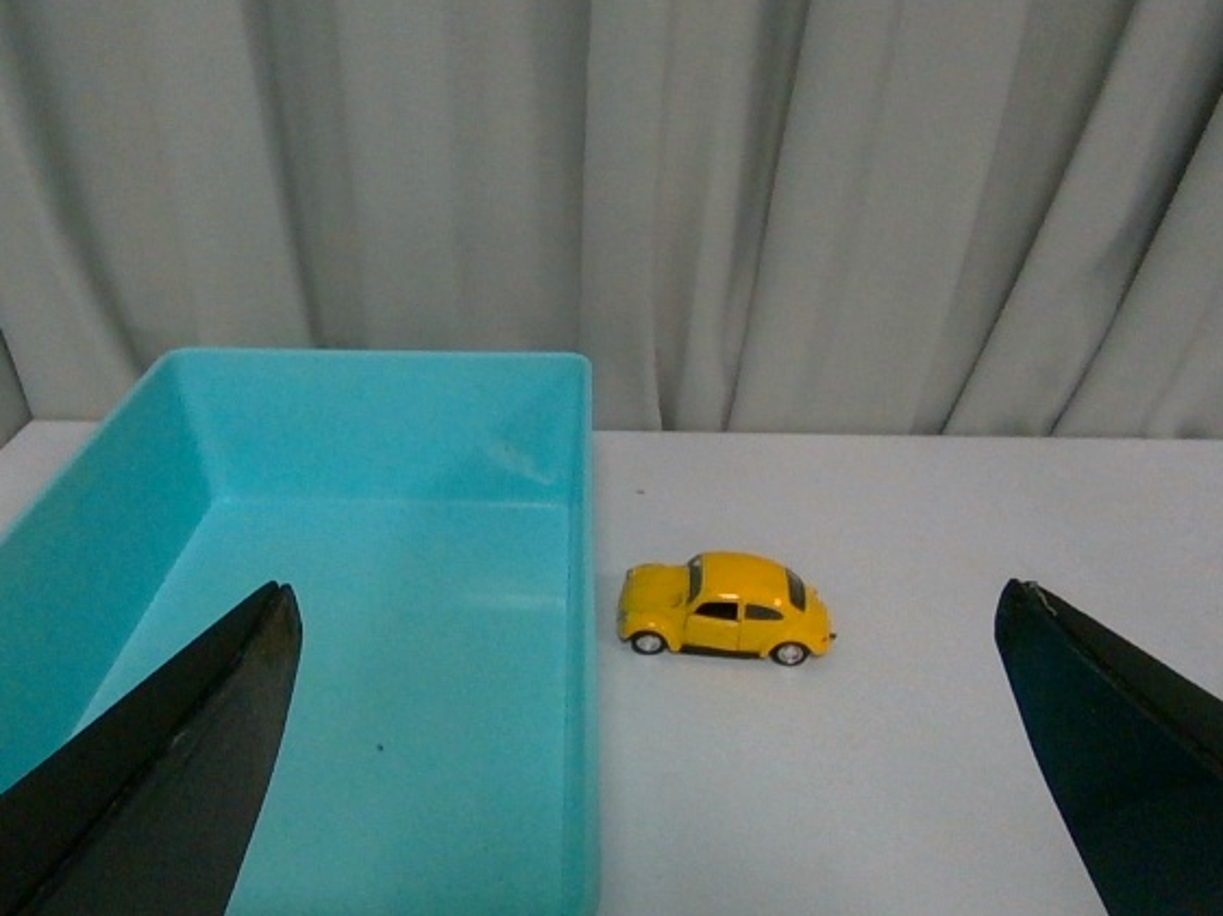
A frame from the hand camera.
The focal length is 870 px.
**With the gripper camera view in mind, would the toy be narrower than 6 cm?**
Yes

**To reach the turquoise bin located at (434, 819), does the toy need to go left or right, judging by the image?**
Left

